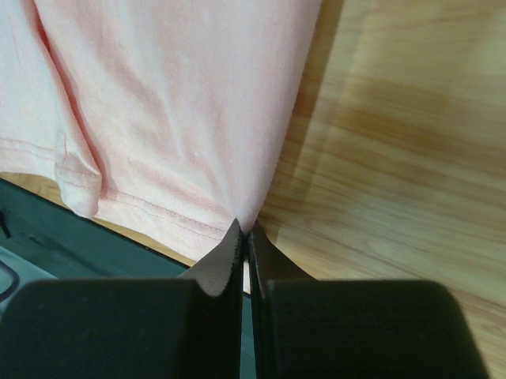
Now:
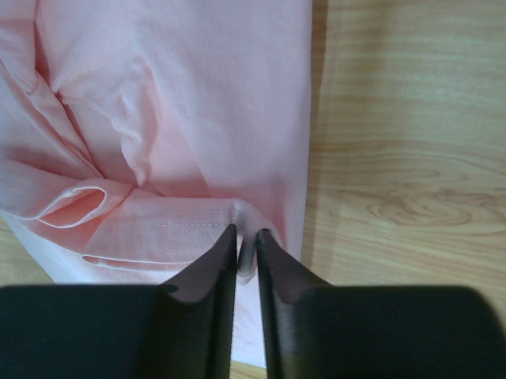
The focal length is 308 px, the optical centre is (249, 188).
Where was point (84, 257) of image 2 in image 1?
out of view
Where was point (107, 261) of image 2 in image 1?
out of view
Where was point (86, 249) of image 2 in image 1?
out of view
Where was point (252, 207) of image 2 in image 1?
moved
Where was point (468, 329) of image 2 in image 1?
on the gripper
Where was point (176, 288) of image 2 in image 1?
on the gripper
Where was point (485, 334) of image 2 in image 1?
on the gripper
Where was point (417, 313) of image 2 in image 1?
on the gripper
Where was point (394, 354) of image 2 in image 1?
on the gripper
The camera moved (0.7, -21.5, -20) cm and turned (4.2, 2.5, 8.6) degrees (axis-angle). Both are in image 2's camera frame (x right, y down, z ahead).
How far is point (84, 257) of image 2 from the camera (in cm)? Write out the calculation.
Same point in image 1: out of view, so can't triangulate
Depth: about 17.9 cm
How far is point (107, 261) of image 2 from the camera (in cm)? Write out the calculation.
Same point in image 1: out of view, so can't triangulate
Depth: about 17.5 cm
